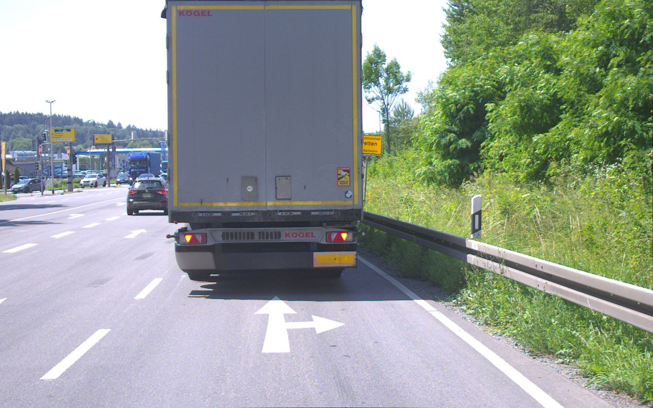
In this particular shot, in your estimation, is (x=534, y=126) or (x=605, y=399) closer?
(x=605, y=399)

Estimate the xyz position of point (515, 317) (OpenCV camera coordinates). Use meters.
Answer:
(1.96, 1.19, 11.91)

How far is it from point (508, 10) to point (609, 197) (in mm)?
26078

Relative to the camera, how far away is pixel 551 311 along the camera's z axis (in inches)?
399

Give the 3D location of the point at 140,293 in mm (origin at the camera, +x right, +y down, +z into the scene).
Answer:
(-2470, 1254, 15632)

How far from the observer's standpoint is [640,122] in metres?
22.0

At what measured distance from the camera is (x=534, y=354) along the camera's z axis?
1044 cm

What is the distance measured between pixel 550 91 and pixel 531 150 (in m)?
4.84

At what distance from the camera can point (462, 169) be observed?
3702cm

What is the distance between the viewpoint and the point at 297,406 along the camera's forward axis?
794 cm

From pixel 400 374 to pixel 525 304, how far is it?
1.65m

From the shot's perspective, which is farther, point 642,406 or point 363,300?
point 363,300

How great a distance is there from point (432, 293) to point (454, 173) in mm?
21612

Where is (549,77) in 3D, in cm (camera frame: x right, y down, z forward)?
(573, -311, 2969)

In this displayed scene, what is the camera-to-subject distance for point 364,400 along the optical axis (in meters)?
8.08

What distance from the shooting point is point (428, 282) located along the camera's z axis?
58.1 feet

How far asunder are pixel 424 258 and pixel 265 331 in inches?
288

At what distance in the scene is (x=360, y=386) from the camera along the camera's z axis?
8.64 metres

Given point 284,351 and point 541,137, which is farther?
point 541,137

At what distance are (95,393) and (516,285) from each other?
17.0 feet

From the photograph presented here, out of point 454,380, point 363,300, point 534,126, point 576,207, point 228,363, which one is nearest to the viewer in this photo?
point 454,380

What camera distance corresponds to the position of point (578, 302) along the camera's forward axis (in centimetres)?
1004

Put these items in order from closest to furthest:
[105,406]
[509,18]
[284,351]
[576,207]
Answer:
[105,406] < [284,351] < [576,207] < [509,18]
